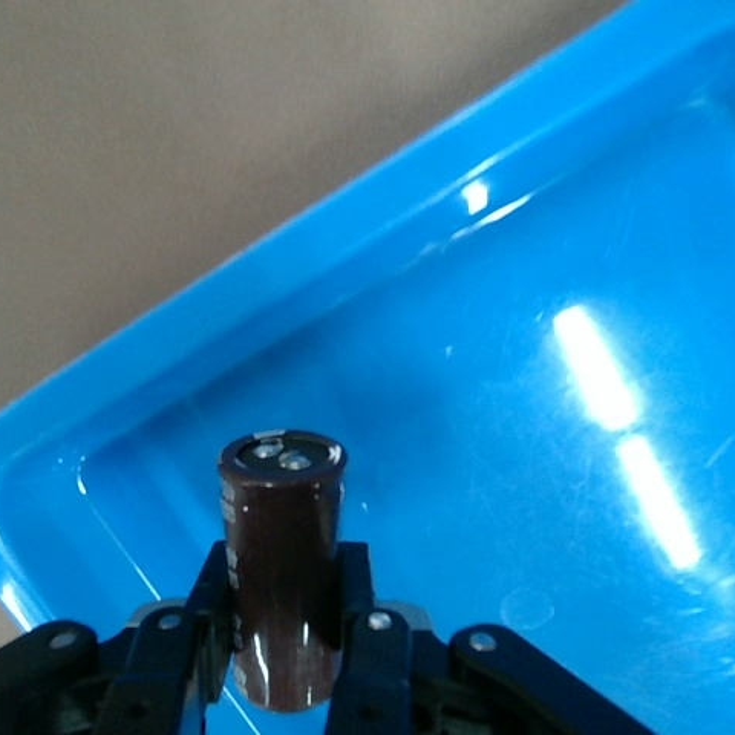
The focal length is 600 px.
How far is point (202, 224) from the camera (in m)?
0.169
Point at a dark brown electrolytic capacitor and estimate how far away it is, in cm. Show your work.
Pixel: (279, 567)
Opposite edges: (228, 571), (339, 571)
Size in the image = 339 - 228 = 111 px
Real size: about 2.4 cm
Depth = focal length * real size / size in the image = 600 * 2.4 / 111 = 13.0 cm
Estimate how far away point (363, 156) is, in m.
0.159
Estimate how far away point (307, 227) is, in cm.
13.0
